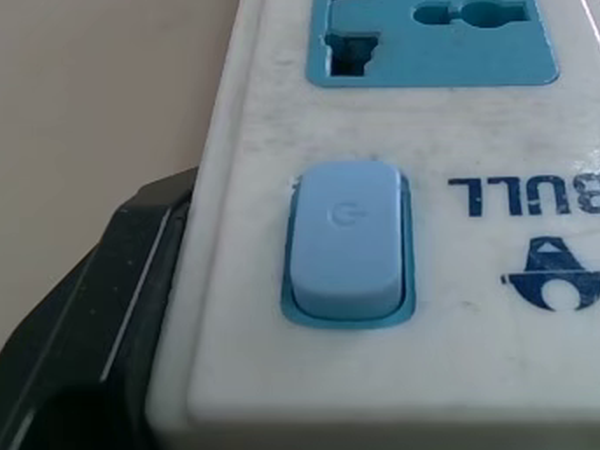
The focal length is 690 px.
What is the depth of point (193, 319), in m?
0.064
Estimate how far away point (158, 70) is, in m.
0.146
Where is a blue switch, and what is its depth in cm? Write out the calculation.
Pixel: (348, 268)
Endpoints: (289, 243), (408, 243)
Apparent size = 408 - 289 = 119 px
Actual size ≈ 1.1 cm
Distance from the camera = focal length · actual size / apparent size = 690 · 1.1 / 119 = 6.4 cm
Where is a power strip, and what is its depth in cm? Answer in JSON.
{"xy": [453, 316], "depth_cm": 6.2}
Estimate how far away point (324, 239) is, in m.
0.065
